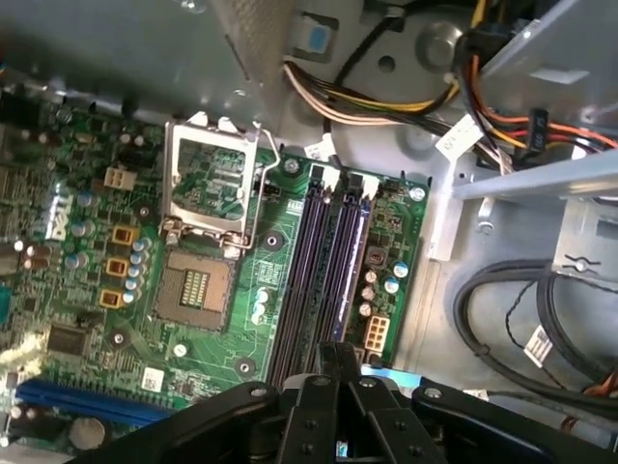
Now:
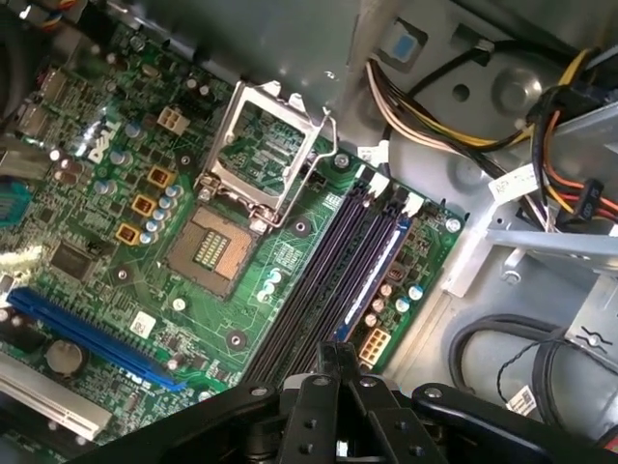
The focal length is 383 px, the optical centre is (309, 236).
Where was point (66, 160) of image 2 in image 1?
[31, 247]
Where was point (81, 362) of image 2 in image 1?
[105, 432]
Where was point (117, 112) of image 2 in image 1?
[65, 187]
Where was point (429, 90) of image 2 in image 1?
[355, 71]
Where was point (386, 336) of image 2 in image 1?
[385, 321]
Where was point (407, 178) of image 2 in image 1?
[361, 162]
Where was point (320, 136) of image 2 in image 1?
[263, 149]
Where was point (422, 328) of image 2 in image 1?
[421, 301]
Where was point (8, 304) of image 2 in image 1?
[18, 399]
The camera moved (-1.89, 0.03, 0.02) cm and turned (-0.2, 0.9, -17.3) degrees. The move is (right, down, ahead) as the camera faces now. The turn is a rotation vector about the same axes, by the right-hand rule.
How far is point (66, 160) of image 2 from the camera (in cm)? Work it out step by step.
In image 1: (31, 247)
Lens distortion: small
Corrected for the turn = (31, 247) rotated by (0.2, -0.9, 17.3) degrees = (31, 161)
Parallax in x = 31 − 66 = -35 px
Pixels from centre = 31 − 309 = -278 px
Depth = (focal length × move right − pixels from centre × move ahead) ÷ parallax = (383 × (-1.89) − (-278) × 0.02) ÷ (-35) = (-723.87 − (-5.56)) ÷ (-35) = -718.31 ÷ (-35) = 20.5 cm
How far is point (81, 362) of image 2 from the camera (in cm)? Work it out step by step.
In image 1: (105, 432)
Lens distortion: small
Corrected for the turn = (105, 432) rotated by (0.2, -0.9, 17.3) degrees = (48, 361)
Parallax in x = 48 − 81 = -33 px
Pixels from centre = 48 − 309 = -261 px
Depth = (focal length × move right − pixels from centre × move ahead) ÷ parallax = (383 × (-1.89) − (-261) × 0.02) ÷ (-33) = (-723.87 − (-5.22)) ÷ (-33) = -718.65 ÷ (-33) = 21.8 cm
